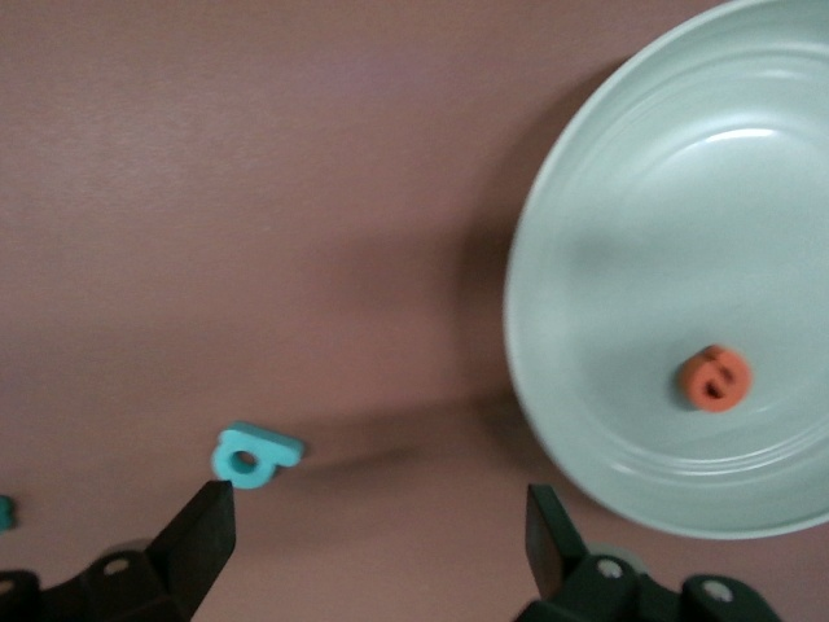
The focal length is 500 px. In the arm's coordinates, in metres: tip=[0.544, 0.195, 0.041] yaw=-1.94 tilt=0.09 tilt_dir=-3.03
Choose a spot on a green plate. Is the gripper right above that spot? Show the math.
Green plate: pixel (609, 233)
Going straight down, the gripper lands at: (386, 434)
Offset right in the picture: about 0.086 m
Offset up in the picture: about 0.083 m
Picture right, in the arm's axes = (cos(yaw), sin(yaw)) = (cos(-1.94), sin(-1.94)) = (-0.361, -0.933)
Picture up, in the arm's axes = (-sin(yaw), cos(yaw)) = (0.933, -0.361)
Move = offset right * picture right + offset up * picture up = 0.086 * (-0.361, -0.933) + 0.083 * (0.933, -0.361) = (0.046, -0.110) m
New position = tip + move = (0.544, 0.195) + (0.046, -0.110) = (0.590, 0.085) m
Distance to move = sqrt(0.046^2 + (-0.110)^2) = 0.119 m
Lined up (within 0.02 m)? 0.119 >= 0.02, so no
